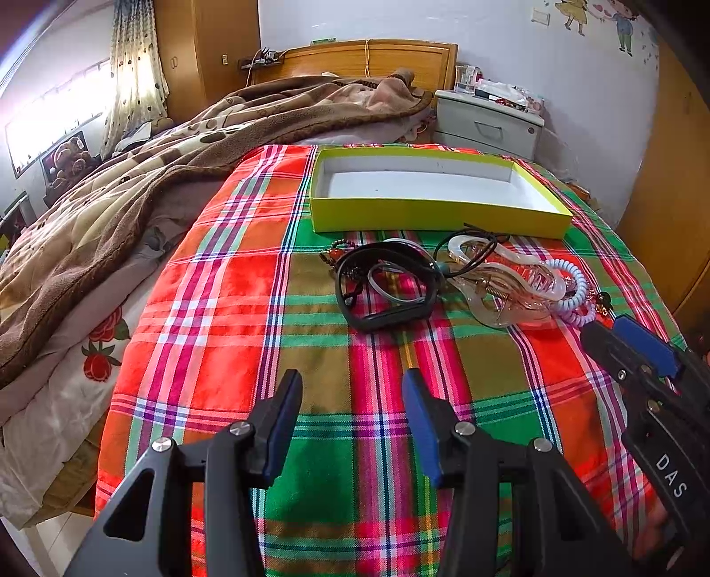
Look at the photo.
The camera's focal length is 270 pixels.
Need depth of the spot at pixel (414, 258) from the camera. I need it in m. ~0.166 m
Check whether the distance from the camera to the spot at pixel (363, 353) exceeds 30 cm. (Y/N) N
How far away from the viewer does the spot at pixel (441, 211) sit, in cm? ~21.8 cm
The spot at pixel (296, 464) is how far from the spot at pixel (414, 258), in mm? ~135 mm
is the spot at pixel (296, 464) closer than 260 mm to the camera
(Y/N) Y
